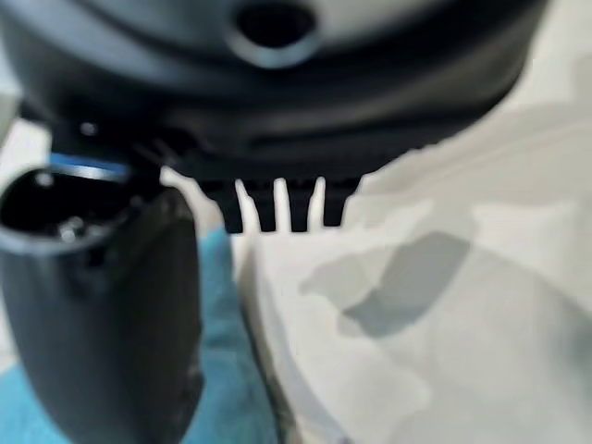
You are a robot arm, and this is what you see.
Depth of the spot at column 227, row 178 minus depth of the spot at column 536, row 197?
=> -9.8 centimeters
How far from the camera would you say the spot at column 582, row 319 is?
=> 14.7 centimeters
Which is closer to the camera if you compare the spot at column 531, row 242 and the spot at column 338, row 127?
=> The spot at column 338, row 127
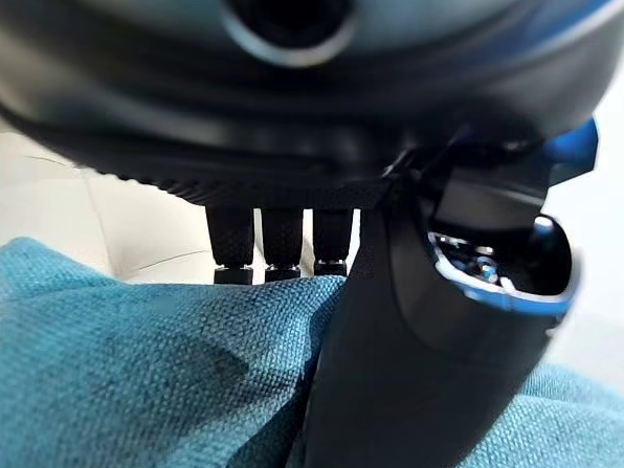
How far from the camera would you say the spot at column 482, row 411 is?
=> 6.5 centimeters
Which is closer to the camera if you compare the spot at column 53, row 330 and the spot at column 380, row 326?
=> The spot at column 380, row 326
